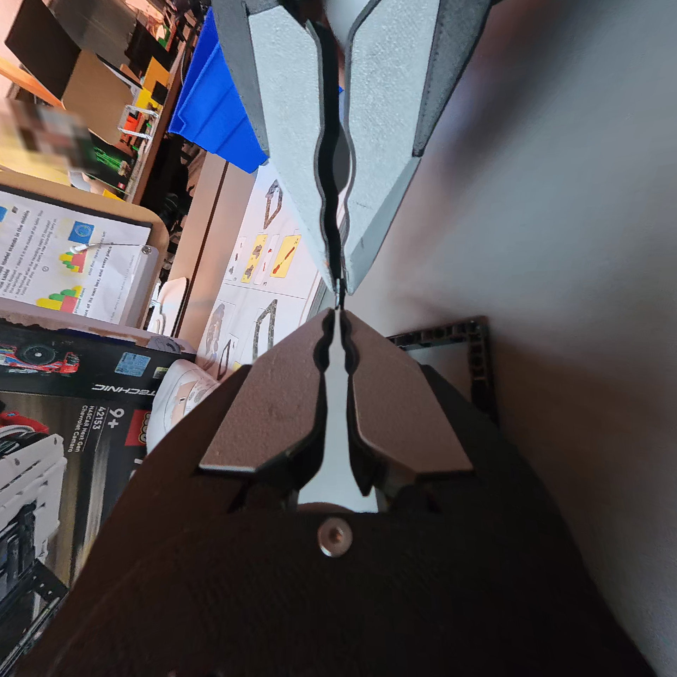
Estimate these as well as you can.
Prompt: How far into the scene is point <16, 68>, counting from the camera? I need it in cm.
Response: 431.4 cm

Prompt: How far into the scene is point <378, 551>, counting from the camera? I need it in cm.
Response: 4.8 cm

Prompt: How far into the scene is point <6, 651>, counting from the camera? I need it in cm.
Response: 23.9 cm

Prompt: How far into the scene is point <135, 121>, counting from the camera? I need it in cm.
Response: 153.1 cm

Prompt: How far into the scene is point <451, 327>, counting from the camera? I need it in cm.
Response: 13.9 cm

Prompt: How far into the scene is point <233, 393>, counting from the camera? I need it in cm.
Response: 8.4 cm

